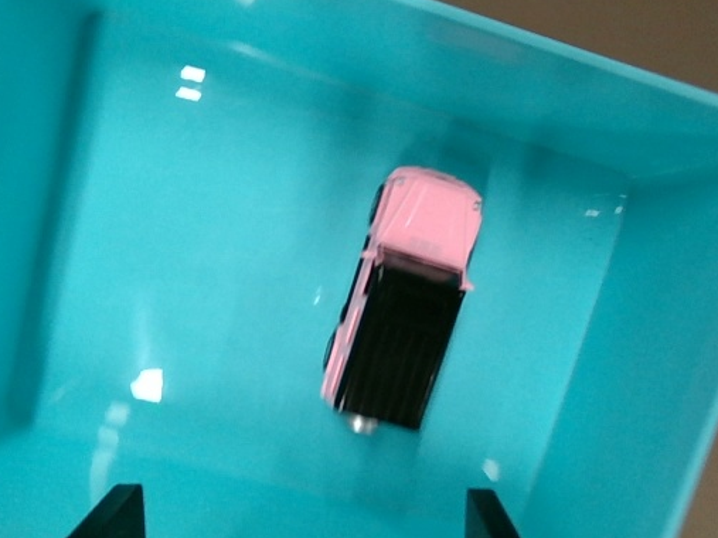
What's the grasp width for the pink jeep toy at pixel x=402, y=305 (centimetres)?
5.0
how long the pink jeep toy at pixel x=402, y=305 in real life
I need it in centimetres.
12.0
Camera distance of the pink jeep toy at pixel x=402, y=305 (centimetres)?
24.5
